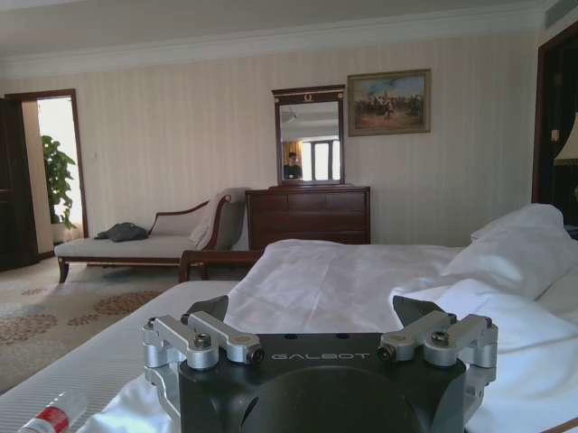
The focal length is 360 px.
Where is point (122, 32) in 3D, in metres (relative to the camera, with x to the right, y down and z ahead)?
(-1.609, -1.808, 3.365)

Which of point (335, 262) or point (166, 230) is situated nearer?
point (335, 262)

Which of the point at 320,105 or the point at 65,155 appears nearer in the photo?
the point at 320,105

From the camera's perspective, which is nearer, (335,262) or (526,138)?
(335,262)

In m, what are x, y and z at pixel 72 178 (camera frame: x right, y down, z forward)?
(-2.689, -0.534, 4.351)

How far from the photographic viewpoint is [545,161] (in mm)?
3065

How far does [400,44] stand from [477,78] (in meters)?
0.761

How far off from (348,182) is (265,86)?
4.144ft

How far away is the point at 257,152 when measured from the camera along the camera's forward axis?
3627 mm

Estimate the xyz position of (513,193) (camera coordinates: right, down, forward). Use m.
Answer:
(2.056, -0.259, 3.277)

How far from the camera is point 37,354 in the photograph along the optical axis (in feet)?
6.406

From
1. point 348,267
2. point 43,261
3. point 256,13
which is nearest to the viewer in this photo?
point 348,267

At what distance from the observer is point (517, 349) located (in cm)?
33.0

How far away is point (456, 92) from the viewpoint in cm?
326.7

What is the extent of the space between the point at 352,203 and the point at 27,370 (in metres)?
2.467

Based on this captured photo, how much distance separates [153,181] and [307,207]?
5.844ft

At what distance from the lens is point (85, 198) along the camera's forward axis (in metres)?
3.973

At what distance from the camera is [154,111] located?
3.746 metres

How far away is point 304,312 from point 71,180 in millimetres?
4565

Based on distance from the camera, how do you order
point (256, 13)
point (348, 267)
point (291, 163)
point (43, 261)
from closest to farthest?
point (348, 267)
point (256, 13)
point (291, 163)
point (43, 261)

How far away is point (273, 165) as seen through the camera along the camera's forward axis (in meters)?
3.619

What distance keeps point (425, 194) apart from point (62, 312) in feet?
10.550

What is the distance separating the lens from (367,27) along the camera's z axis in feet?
10.924
